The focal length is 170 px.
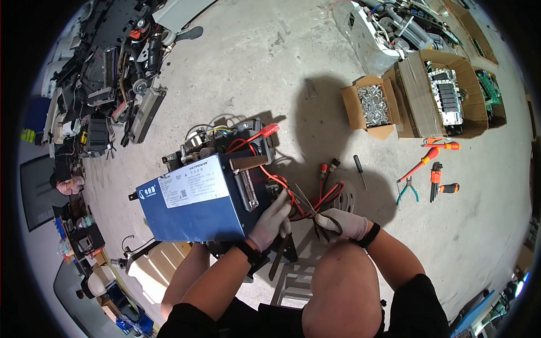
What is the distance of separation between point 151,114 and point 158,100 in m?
0.09

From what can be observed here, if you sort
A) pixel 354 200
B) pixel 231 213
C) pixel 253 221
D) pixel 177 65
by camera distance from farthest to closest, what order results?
pixel 177 65 > pixel 354 200 > pixel 253 221 > pixel 231 213

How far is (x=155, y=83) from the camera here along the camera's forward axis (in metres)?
0.69

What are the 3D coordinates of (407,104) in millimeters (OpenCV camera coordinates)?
(384, -231, 384)

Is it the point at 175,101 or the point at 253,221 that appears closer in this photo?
the point at 253,221

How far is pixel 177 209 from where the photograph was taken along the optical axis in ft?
1.17

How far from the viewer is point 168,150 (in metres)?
0.76

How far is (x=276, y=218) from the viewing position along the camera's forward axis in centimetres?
39.2

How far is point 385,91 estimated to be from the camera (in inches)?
18.16

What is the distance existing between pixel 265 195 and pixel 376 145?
1.442 ft

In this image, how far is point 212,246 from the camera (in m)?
0.45

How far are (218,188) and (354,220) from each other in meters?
0.30

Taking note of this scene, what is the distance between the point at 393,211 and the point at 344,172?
285mm

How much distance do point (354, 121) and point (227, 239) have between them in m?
0.52

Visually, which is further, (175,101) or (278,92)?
(175,101)

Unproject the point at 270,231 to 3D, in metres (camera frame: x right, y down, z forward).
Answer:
(-0.024, 0.115, 0.379)

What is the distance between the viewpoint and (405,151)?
0.54m

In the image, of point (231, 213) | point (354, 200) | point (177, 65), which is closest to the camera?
point (231, 213)

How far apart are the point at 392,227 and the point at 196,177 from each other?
746 millimetres

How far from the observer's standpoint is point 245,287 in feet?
2.77

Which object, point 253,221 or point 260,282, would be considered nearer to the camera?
point 253,221

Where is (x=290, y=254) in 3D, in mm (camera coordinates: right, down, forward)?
(35, 269, 586)

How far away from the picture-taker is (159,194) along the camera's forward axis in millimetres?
360
